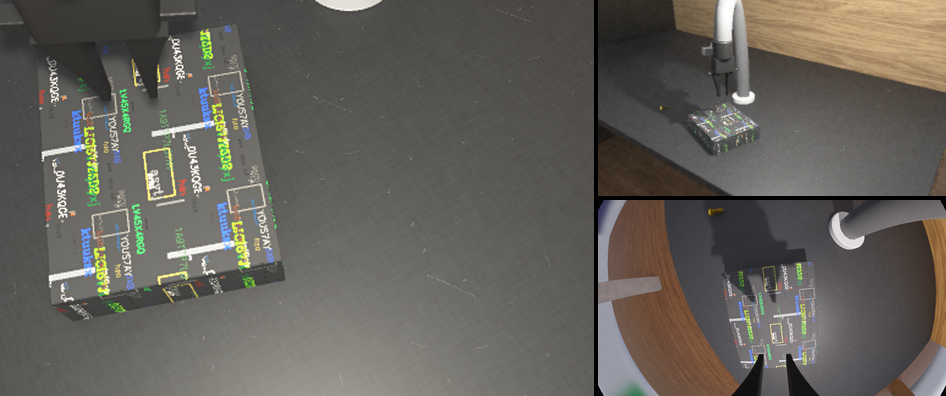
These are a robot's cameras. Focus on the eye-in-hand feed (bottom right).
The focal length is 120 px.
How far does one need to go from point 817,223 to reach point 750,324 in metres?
0.250

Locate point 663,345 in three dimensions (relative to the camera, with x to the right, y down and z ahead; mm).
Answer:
(-1489, 643, 1086)

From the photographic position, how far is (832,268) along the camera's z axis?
9.16 inches

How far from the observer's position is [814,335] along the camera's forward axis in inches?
8.18

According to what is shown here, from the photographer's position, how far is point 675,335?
1.026 m

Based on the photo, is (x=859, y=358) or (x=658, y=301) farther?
(x=658, y=301)

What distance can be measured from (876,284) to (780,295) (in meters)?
0.257

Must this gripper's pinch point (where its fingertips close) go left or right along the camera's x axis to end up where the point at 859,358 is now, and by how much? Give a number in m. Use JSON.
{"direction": "right", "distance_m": 0.263}

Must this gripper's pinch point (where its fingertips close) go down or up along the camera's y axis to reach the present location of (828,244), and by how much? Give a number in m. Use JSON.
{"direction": "up", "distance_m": 0.180}

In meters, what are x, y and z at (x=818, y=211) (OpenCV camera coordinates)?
(0.106, -0.196, 0.212)

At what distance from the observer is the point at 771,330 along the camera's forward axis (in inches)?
8.29

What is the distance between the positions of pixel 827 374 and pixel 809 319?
220mm

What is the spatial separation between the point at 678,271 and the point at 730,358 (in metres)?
0.276

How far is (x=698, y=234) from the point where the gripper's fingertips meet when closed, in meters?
0.313

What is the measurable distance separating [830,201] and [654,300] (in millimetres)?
1782

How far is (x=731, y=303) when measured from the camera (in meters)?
0.207

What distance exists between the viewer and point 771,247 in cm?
23.4

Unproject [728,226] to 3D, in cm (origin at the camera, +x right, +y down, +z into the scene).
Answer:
(-10.0, -16.4, 23.0)

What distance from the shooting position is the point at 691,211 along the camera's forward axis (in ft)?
0.736

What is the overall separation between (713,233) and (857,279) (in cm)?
35.4

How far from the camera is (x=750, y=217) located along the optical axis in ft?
0.735

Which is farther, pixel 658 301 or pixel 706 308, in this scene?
pixel 658 301

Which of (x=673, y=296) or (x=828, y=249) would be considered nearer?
(x=828, y=249)

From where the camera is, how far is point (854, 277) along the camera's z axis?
0.760 ft

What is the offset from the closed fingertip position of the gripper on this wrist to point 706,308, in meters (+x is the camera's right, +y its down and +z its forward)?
(-0.165, -0.040, 0.144)
